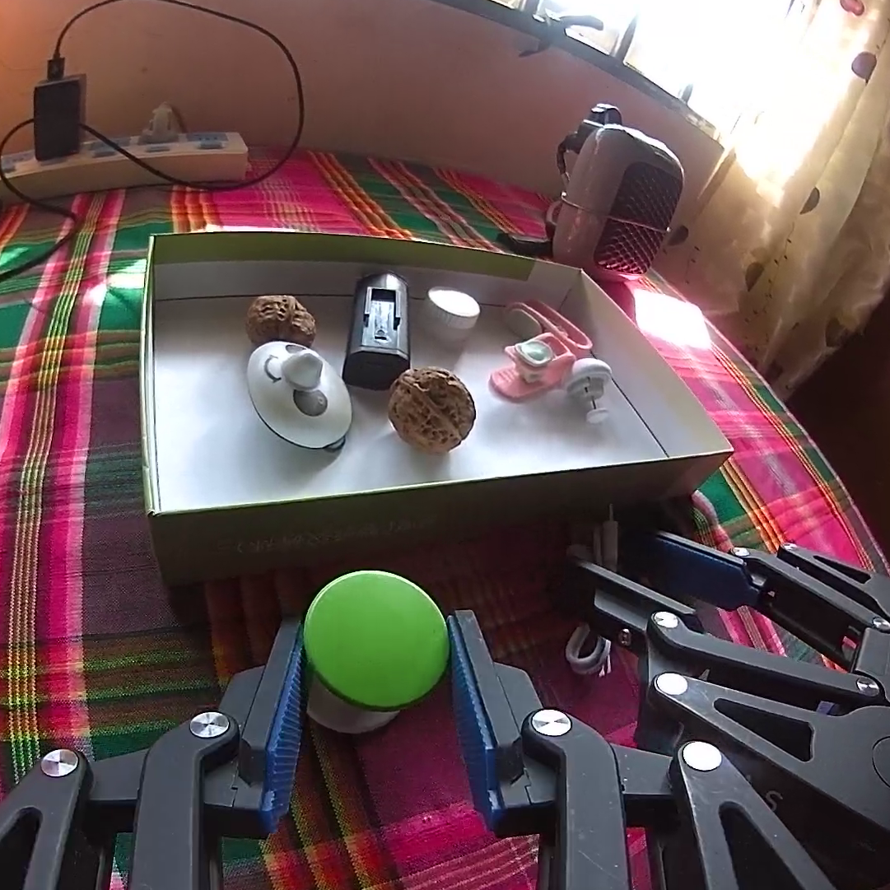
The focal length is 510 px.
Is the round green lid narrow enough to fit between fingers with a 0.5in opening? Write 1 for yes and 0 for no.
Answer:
0
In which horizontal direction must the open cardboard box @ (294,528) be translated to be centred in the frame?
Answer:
Right.
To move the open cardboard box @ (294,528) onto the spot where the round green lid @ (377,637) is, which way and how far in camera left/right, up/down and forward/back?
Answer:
0.8in right, 0.9in down, 0.8in back.
